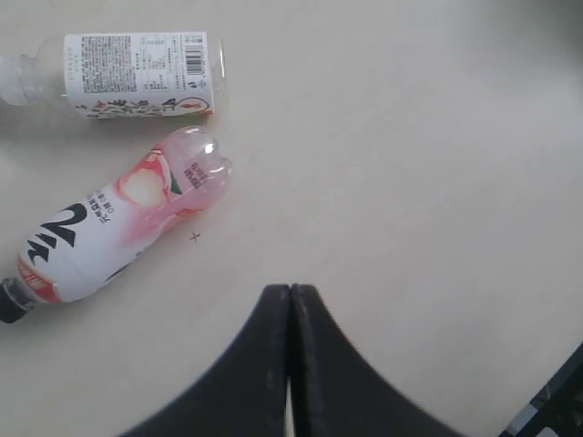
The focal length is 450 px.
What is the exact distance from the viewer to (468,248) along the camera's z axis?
428 mm

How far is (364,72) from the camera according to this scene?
0.442m

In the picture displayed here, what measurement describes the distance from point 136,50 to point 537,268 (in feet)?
1.343

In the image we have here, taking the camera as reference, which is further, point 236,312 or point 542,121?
point 542,121

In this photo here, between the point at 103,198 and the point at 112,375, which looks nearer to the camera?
the point at 103,198

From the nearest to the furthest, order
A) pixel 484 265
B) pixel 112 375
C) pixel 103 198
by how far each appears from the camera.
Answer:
pixel 103 198
pixel 112 375
pixel 484 265

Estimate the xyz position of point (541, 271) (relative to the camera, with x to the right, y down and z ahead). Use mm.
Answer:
(241, 70, 432)

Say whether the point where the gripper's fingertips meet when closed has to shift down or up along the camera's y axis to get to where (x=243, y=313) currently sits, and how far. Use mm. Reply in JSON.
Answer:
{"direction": "down", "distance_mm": 70}

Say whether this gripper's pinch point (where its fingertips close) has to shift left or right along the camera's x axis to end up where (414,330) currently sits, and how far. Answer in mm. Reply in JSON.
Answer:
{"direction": "right", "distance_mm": 113}

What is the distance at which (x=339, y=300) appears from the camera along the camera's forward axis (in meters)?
0.407

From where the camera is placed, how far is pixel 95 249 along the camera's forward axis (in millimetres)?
329

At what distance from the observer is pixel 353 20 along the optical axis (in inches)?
17.67

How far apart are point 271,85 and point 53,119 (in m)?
0.198

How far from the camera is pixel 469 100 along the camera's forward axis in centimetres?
45.0

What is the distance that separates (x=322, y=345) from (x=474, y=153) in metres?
0.404

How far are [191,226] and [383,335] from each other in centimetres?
19.9

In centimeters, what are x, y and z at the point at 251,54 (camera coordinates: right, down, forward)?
(-3.6, -13.8, 43.1)

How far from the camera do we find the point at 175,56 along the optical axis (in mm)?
358

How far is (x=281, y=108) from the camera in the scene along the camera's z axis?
16.81 inches

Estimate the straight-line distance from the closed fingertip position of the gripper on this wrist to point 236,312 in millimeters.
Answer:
288

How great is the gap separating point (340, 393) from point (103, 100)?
1.126 feet

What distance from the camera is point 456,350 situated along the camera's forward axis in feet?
1.354

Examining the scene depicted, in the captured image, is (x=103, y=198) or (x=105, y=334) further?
(x=105, y=334)

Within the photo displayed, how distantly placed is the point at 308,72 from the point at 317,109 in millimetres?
38

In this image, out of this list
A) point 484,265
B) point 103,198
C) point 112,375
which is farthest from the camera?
point 484,265

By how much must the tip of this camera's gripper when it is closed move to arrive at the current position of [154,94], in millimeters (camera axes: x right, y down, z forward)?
(-109, -115, 239)

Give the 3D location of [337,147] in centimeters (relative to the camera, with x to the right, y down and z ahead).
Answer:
(4.6, -4.8, 42.8)
